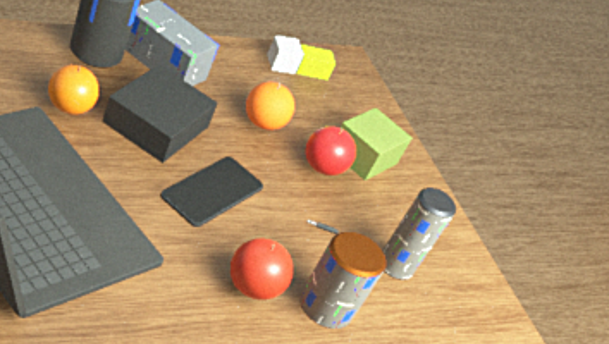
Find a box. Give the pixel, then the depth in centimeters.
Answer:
[171, 43], 142.8 centimeters

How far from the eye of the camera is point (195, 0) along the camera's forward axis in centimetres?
289.8

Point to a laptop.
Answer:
(28,188)

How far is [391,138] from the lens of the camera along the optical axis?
147.0 centimetres

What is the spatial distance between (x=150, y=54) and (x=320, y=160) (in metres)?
0.315

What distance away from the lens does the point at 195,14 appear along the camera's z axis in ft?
9.324

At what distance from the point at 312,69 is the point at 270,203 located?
1.146 feet

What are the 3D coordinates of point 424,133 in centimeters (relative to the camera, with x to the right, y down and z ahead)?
(34.1, -10.9, 281.4)

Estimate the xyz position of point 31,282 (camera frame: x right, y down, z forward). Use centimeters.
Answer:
(-31.5, 12.8, 106.5)

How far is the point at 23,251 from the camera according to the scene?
1.094 meters

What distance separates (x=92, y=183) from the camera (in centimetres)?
122.4

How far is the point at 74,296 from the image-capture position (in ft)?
3.546

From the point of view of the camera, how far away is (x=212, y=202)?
1.289 metres

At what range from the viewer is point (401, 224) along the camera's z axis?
1.288m

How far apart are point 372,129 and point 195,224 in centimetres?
35.5

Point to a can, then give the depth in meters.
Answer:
(417, 233), 1.268 meters
